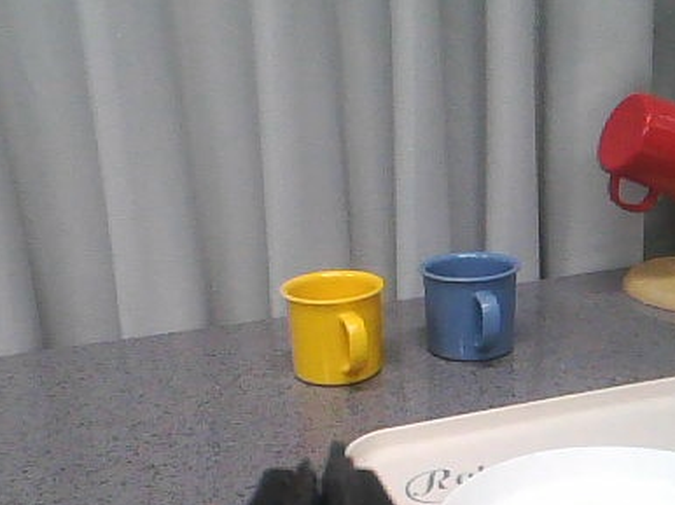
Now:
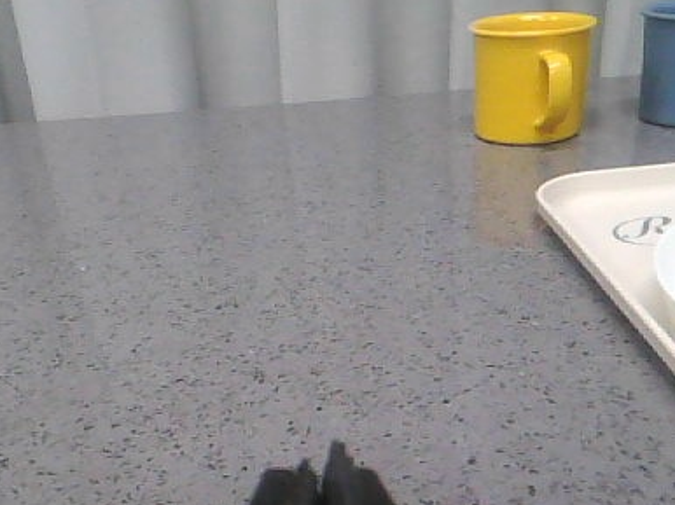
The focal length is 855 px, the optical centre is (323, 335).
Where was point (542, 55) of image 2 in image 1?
[342, 317]
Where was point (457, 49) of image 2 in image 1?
[275, 283]
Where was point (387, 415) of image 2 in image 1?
out of view
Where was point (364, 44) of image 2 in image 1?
[194, 284]
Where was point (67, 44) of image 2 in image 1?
out of view
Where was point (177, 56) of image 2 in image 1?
[20, 305]
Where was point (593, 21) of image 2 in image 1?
[382, 283]
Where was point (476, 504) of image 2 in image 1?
out of view
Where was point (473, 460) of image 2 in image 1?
out of view
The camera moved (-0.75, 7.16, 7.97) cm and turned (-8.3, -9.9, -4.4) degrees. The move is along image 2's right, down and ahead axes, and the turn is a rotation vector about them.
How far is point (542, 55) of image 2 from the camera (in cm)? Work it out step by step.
Match in image 1: (342, 317)
Lens distortion: small
Without the rotation = (342, 317) rotated by (8.3, 9.9, 4.4) degrees = (500, 197)
Disparity in y = 197 - 55 = 142 px
Pixels from centre = 197 - 335 = -138 px
Depth = (focal length × move down - pixels from centre × move ahead) / disparity = (855 × 7.16 - (-138) × 7.97) / 142 = (6121.8 - (-1099.86)) / 142 = 7221.66 / 142 = 50.9 cm
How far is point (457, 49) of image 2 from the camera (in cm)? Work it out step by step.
Match in image 1: (275, 283)
Lens distortion: small
Without the rotation = (275, 283) rotated by (8.3, 9.9, 4.4) degrees = (433, 158)
Disparity in y = 158 - 49 = 109 px
Pixels from centre = 158 - 335 = -177 px
Depth = (focal length × move down - pixels from centre × move ahead) / disparity = (855 × 7.16 - (-177) × 7.97) / 109 = (6121.8 - (-1410.69)) / 109 = 7532.49 / 109 = 69.1 cm
